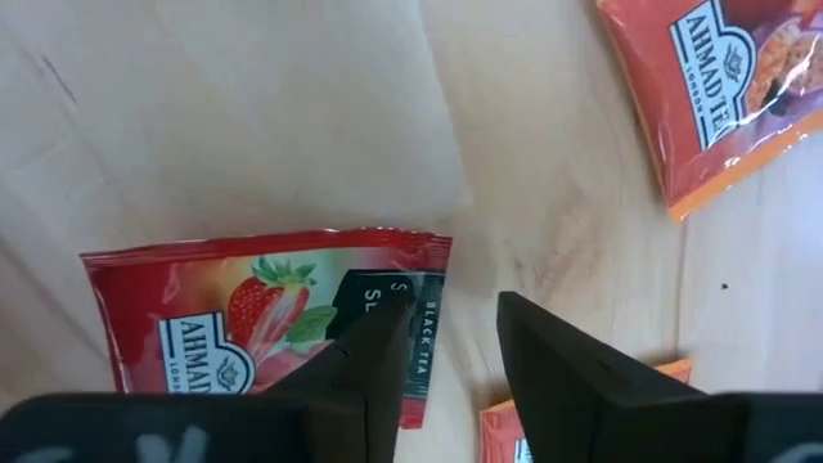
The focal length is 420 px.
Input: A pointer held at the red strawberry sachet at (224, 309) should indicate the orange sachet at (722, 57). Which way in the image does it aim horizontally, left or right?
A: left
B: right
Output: B
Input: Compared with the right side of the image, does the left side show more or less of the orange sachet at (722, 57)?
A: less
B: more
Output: A
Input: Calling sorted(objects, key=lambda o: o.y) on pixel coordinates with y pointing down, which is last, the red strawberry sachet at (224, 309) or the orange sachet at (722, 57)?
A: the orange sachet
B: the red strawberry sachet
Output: B
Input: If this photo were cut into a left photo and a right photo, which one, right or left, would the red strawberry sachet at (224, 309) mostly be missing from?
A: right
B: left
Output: A
